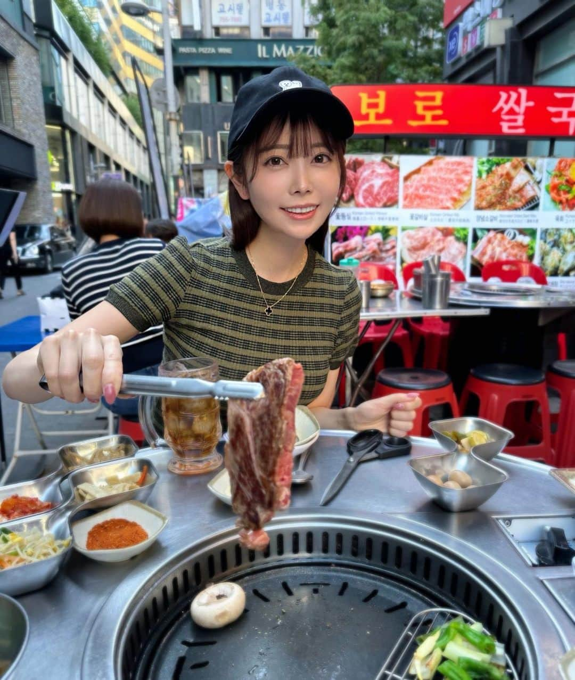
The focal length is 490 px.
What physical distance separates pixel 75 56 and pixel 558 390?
408 cm

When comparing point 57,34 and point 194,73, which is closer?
point 57,34

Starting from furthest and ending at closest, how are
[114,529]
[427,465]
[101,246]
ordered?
[101,246]
[427,465]
[114,529]

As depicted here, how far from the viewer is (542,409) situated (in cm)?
389

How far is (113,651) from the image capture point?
34.5 inches

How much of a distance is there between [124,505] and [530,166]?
7.83 m

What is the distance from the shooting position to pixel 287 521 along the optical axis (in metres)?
1.32

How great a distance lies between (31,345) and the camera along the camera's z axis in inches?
144

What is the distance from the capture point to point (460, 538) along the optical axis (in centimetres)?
121

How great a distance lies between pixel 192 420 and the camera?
1484mm

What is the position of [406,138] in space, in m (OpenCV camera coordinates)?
(1.77, -3.00, 7.22)

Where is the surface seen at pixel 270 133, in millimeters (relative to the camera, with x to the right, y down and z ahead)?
(-57, -676, 1596)

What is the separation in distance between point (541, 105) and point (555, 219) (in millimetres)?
1668

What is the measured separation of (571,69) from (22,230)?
929cm

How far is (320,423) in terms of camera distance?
2.09 meters

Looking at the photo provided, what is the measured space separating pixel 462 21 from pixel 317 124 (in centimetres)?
1300

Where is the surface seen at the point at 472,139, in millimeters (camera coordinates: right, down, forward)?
(2766, -3001, 7273)

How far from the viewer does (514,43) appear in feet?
31.2

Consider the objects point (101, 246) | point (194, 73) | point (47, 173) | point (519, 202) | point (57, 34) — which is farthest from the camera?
point (194, 73)

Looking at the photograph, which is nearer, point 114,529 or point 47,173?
point 114,529

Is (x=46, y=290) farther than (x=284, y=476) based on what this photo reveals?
Yes

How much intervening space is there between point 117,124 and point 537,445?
149 inches

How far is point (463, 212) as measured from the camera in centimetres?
728
